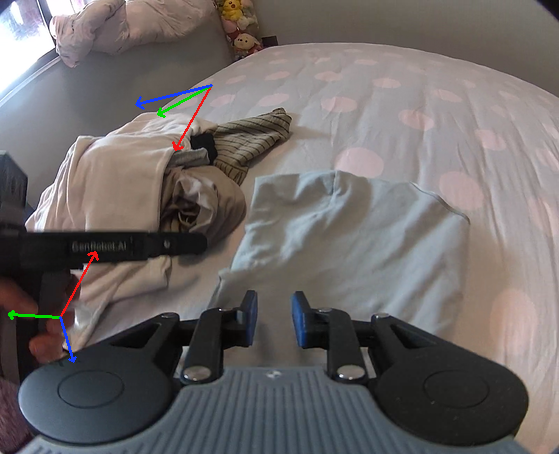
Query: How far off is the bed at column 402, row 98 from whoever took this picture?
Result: 444 millimeters.
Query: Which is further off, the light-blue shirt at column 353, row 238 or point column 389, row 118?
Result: Point column 389, row 118.
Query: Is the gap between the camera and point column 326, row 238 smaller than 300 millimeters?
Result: Yes.
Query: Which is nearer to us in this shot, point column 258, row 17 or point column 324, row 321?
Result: Point column 324, row 321.
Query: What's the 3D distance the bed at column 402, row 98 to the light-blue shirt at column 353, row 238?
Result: 400 millimeters.
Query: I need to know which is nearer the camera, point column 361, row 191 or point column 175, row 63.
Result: Point column 361, row 191.
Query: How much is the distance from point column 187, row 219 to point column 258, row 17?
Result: 2104 millimeters.
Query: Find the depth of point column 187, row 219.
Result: 298 millimeters.
